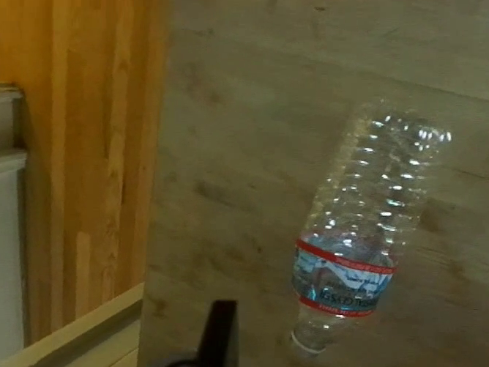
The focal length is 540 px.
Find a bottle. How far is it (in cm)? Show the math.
Position in the image: (370, 197)
Opposite edges: (300, 350), (411, 113)
Apparent span = sqrt((411 - 300)^2 + (350 - 113)^2) = 262 px
True span ≈ 18.4 cm
Distance = focal length * true span / apparent span = 540 * 18.4 / 262 = 37.9 cm
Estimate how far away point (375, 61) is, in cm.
35.9
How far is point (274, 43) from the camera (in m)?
0.383
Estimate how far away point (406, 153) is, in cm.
33.9
